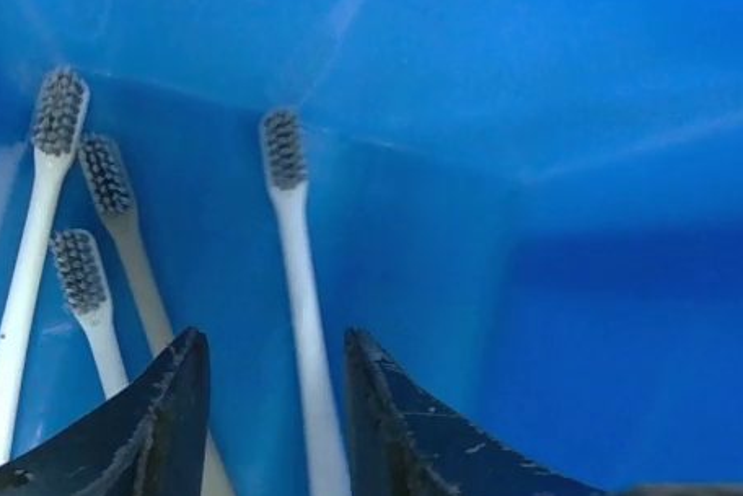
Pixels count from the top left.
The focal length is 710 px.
[INFO] axial distance tip to the blue divided bin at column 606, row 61: 1.3 cm
[INFO] the blue divided bin L/R of the jaws: right
